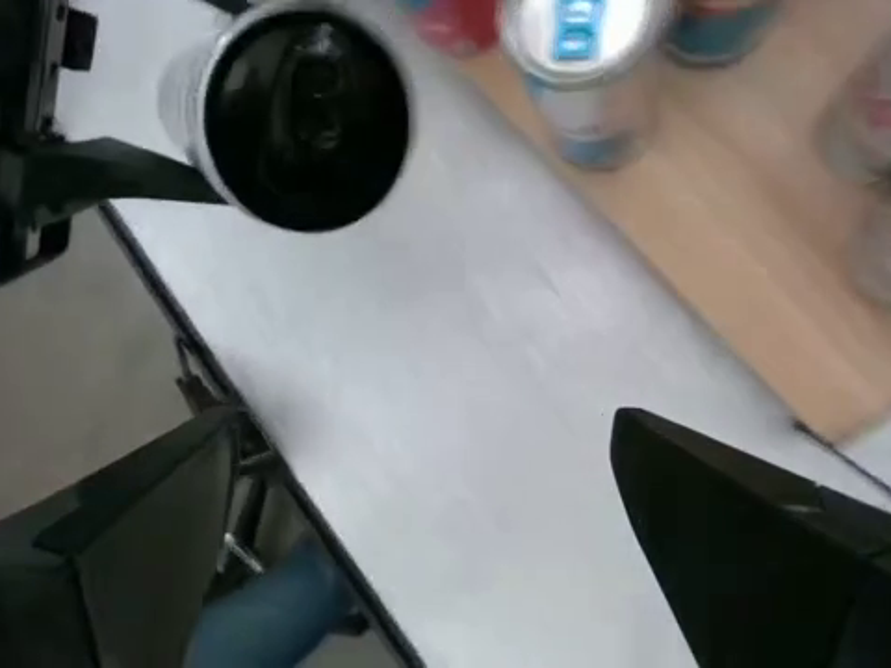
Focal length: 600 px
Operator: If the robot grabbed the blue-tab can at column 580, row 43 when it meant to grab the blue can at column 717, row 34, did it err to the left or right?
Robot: Left
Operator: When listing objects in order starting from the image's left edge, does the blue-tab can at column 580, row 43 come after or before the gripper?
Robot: After
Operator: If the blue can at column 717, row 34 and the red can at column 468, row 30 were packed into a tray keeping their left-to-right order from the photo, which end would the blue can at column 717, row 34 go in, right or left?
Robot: Right
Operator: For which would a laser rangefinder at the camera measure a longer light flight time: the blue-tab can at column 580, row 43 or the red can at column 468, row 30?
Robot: The red can
